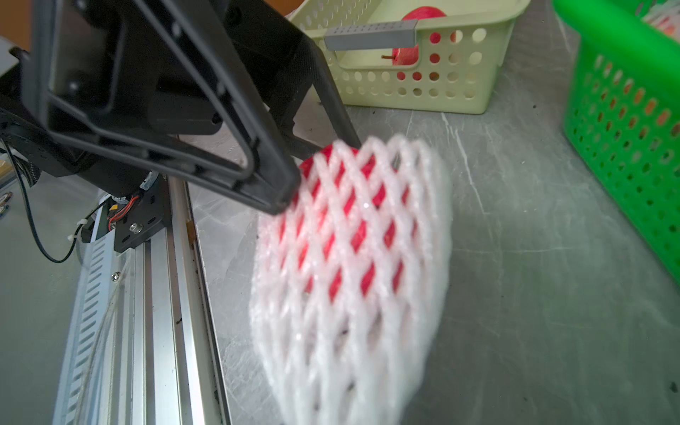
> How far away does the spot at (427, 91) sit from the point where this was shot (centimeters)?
21.6 centimeters
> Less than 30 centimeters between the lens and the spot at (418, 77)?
yep
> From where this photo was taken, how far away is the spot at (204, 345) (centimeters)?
19.6 centimeters
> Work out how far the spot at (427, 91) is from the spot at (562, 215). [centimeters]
13.6 centimeters
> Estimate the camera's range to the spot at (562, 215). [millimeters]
156 millimeters
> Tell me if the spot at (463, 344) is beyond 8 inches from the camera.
nope
